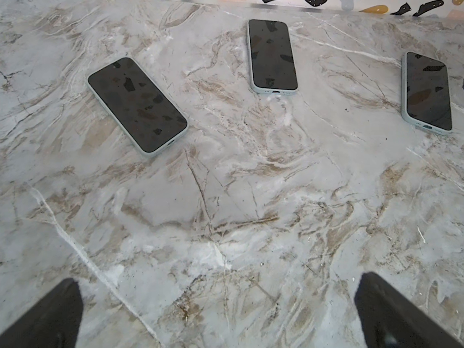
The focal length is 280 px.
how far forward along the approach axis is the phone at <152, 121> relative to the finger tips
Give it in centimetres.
I'd say 27.8 centimetres.
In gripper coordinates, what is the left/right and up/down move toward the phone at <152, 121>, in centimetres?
Move 8.2 centimetres left and 6.5 centimetres down.
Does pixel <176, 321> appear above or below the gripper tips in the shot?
Pixel <176, 321> appears below the gripper tips in the shot.
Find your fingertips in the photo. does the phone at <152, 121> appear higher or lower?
The phone at <152, 121> is higher in the photo.
